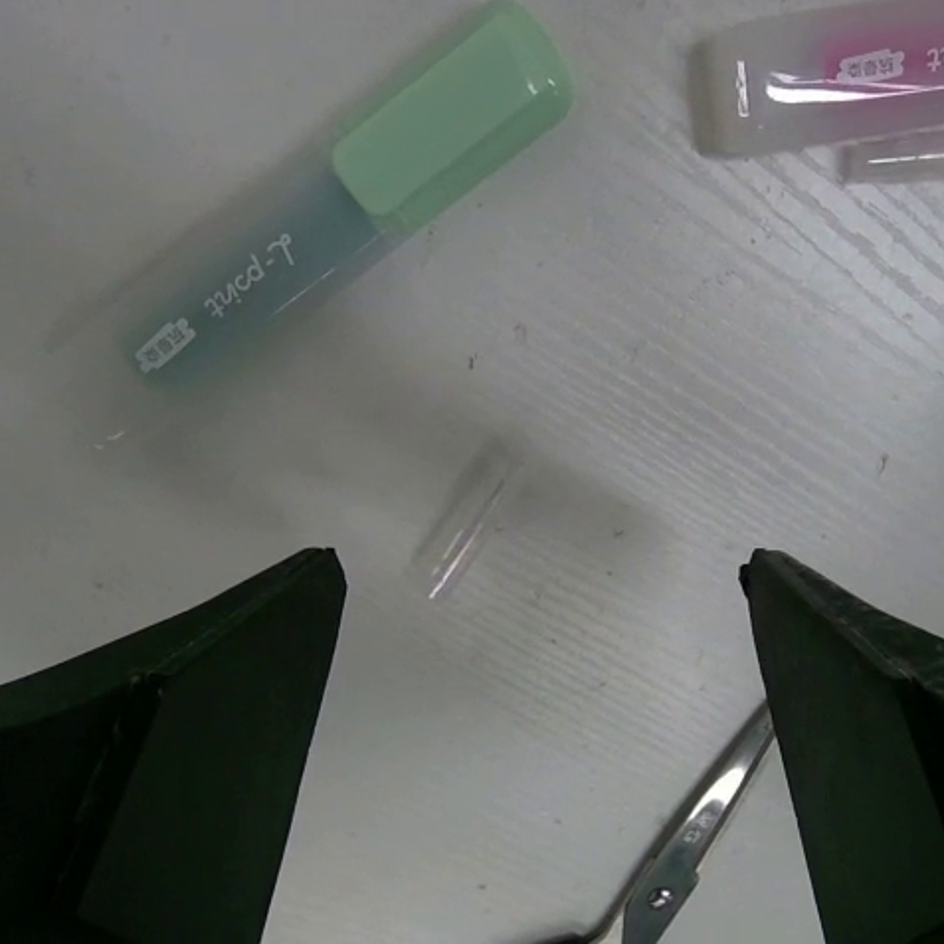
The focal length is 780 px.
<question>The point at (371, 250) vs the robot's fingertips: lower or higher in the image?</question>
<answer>Higher.</answer>
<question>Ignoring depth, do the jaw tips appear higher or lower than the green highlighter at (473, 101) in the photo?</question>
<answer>Lower.</answer>
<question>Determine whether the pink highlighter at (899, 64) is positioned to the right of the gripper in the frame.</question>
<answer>Yes.</answer>
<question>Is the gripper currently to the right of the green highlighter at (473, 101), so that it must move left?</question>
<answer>Yes.</answer>
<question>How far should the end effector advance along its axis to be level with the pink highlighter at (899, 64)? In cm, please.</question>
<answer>6.9</answer>
